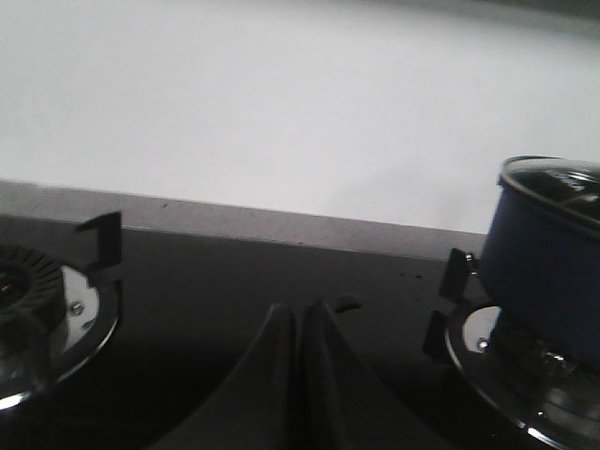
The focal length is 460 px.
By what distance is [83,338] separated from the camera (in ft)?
1.00

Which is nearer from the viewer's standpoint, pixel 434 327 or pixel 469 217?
pixel 434 327

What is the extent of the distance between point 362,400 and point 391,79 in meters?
0.49

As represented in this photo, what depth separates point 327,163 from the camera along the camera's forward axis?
0.56 metres

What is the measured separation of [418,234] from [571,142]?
220 mm

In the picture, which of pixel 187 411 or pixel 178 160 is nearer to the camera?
pixel 187 411

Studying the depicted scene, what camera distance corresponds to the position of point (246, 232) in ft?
1.65

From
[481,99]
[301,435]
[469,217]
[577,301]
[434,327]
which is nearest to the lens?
[301,435]

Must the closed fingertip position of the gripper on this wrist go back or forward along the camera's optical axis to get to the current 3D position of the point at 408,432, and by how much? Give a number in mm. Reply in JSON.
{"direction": "back", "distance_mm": 52}

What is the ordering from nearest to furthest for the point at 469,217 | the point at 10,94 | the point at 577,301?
the point at 577,301 → the point at 10,94 → the point at 469,217

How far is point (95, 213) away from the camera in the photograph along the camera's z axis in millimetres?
491

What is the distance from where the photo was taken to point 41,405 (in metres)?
0.27

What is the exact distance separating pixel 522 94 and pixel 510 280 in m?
0.32

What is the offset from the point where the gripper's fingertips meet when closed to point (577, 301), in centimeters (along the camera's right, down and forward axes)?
(16.1, 2.2, 15.4)

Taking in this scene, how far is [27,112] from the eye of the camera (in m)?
0.50

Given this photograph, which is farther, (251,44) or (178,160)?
(178,160)

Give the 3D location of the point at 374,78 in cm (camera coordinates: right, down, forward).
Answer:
(8.3, -14.5, 52.3)

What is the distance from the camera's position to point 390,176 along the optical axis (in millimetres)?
572

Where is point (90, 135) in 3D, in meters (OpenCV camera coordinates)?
(-0.232, -0.078, 0.515)

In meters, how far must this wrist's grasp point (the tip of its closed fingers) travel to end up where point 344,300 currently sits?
0.30

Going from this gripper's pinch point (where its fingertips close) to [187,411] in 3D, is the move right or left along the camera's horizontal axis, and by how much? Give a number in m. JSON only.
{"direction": "left", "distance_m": 0.067}

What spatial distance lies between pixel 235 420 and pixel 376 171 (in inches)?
20.38

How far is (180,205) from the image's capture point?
0.54m

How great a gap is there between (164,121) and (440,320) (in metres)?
0.35

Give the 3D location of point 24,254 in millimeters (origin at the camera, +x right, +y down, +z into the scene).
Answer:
(-202, 35, 342)

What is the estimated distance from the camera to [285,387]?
77 mm

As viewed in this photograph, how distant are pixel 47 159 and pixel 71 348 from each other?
0.30 meters
